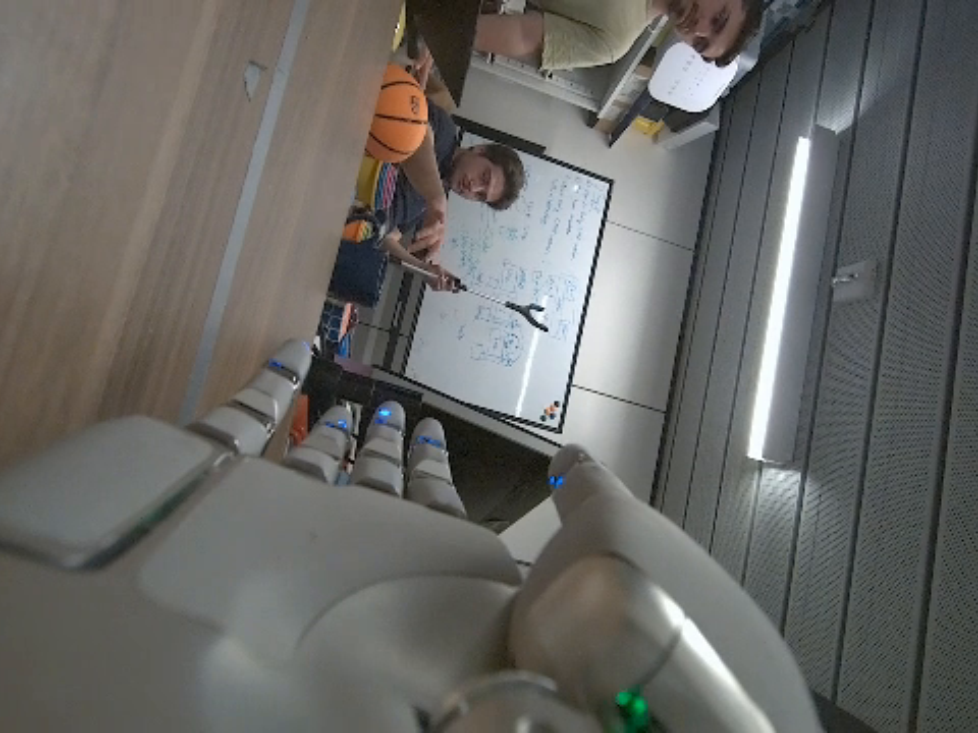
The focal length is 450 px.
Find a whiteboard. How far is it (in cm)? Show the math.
Location: (520, 253)
Opposite edges: (449, 269), (586, 303)
Size in pixels = √((586 − 449)² + (303 − 269)²) = 141 px
True size ≈ 64.8 cm
Distance from the camera = focal length × true size ÷ size in pixels = 450 × 64.8 ÷ 141 = 206.8 cm
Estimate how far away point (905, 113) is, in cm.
150.4
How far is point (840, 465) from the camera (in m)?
1.44
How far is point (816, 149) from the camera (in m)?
1.71
